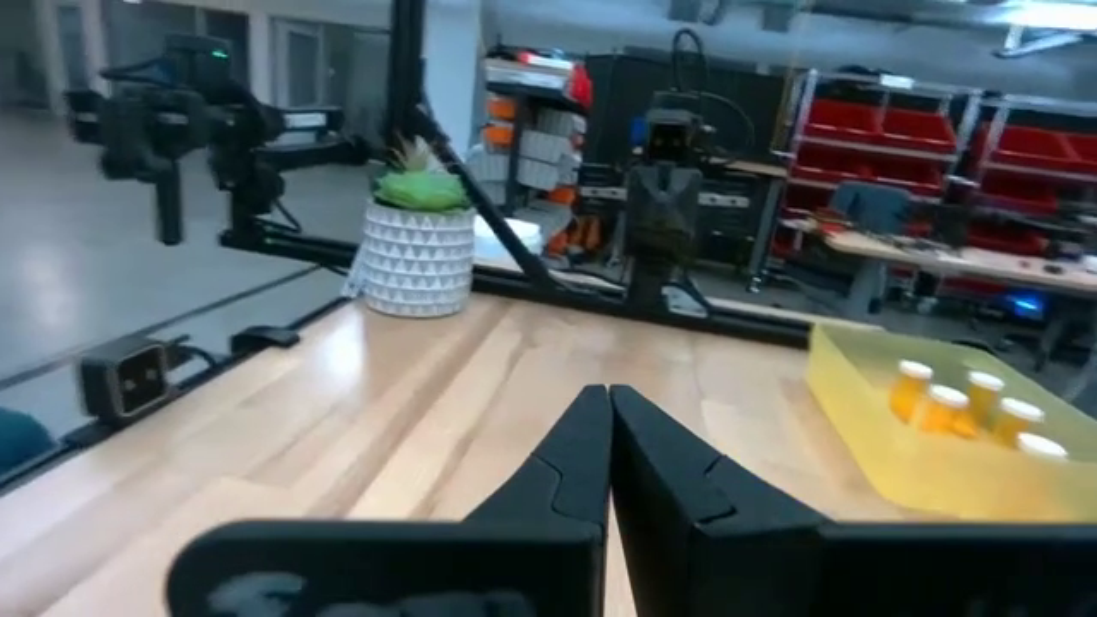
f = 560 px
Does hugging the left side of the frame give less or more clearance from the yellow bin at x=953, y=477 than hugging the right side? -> More
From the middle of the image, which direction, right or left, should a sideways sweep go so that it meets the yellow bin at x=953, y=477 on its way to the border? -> Right
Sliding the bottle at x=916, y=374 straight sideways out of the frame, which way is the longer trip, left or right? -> Left
